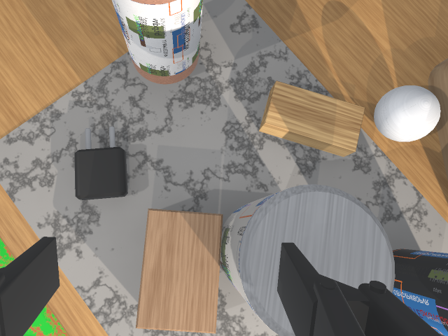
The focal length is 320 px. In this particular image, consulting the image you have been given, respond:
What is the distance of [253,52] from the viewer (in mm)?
286

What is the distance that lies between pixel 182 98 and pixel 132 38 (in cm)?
6.9

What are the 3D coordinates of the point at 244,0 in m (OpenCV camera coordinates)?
(0.019, -0.155, 0.294)

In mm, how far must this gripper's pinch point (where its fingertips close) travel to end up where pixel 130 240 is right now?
127

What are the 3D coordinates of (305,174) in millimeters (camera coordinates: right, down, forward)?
(68, 6, 270)

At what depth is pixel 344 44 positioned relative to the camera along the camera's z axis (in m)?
0.299

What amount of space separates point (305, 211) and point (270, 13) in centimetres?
21.9

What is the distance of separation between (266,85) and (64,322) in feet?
0.826

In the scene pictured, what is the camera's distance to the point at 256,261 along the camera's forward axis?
0.144 m

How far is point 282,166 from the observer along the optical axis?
0.269 metres

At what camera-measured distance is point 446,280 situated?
190mm

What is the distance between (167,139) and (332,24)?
18.8 centimetres

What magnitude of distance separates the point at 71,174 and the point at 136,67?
10.4 centimetres

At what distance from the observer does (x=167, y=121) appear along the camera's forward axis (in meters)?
0.265

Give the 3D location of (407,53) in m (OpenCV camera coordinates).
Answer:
(0.169, -0.106, 0.304)

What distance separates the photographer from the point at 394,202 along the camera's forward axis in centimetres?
27.4

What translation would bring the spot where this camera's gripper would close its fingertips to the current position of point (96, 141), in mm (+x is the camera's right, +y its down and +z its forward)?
(-84, -62, 126)

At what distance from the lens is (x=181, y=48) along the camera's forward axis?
22.3cm

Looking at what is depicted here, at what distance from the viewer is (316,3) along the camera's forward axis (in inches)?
11.94

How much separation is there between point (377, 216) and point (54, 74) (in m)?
0.298
